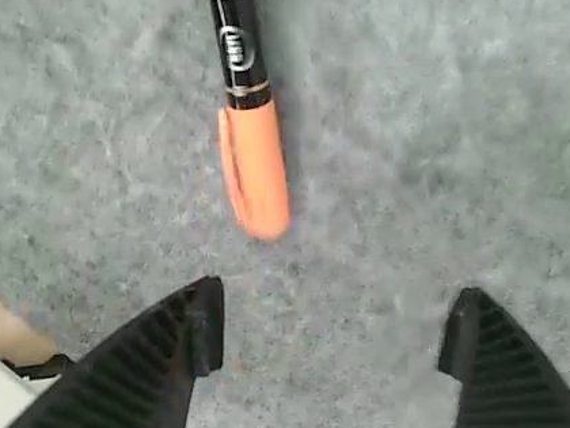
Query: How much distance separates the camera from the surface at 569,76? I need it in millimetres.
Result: 155mm
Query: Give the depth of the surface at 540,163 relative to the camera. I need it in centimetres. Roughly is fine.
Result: 17cm
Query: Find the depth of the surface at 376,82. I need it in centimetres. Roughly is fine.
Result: 16cm
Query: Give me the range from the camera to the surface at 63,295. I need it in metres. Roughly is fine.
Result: 0.21m
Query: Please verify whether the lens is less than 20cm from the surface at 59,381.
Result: yes
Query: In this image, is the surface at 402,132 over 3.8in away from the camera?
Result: yes
